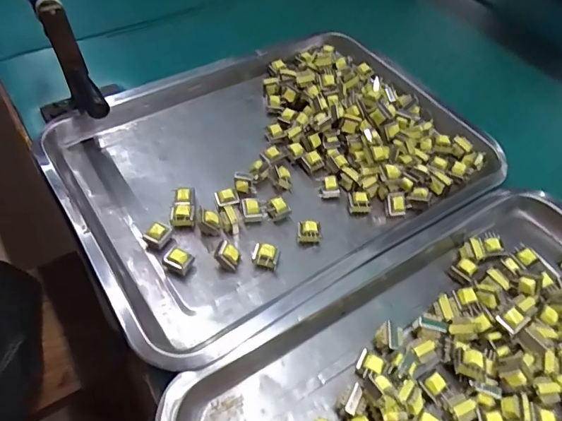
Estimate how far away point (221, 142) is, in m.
0.41
